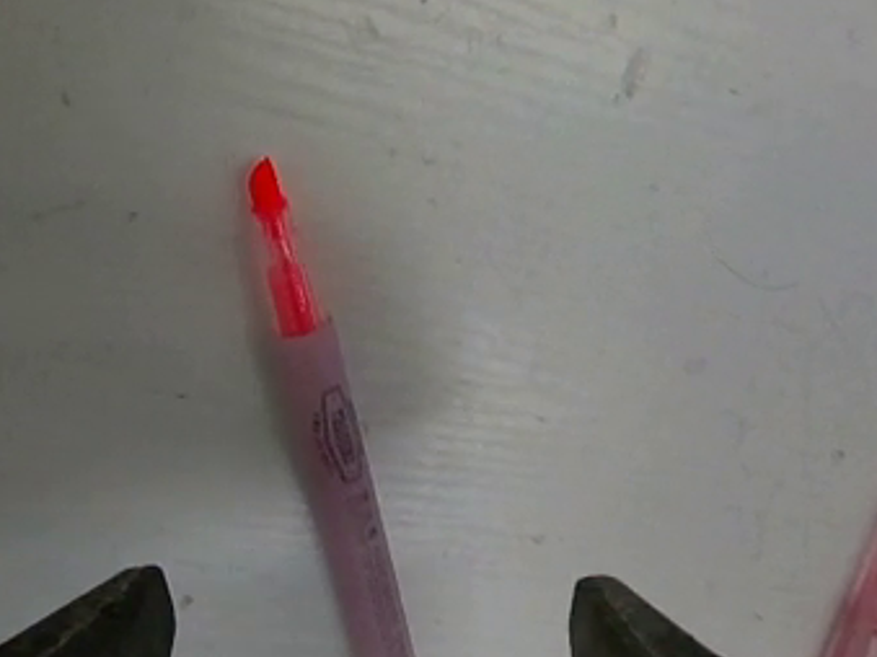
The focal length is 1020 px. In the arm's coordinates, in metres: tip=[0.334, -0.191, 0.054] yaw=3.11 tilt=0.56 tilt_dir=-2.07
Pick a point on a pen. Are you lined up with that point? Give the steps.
Pen: pixel (314, 394)
Spot straight below the gripper: (323, 507)
Error right in the picture ≈ -0.001 m
Error up in the picture ≈ 0.021 m
Picture right, in the arm's axes = (cos(yaw), sin(yaw)) = (cos(3.11), sin(3.11)) = (-1.000, 0.032)
Picture up, in the arm's axes = (-sin(yaw), cos(yaw)) = (-0.032, -1.000)
Move = error right * picture right + error up * picture up = -0.001 * (-1.000, 0.032) + 0.021 * (-0.032, -1.000) = (0.000, -0.021) m
Goal = tip + move = (0.334, -0.191) + (0.000, -0.021) = (0.334, -0.212) m
Distance to move = sqrt(0.000^2 + (-0.021)^2) = 0.021 m
Lined up (within 0.02 m)? 0.021 >= 0.02, so no
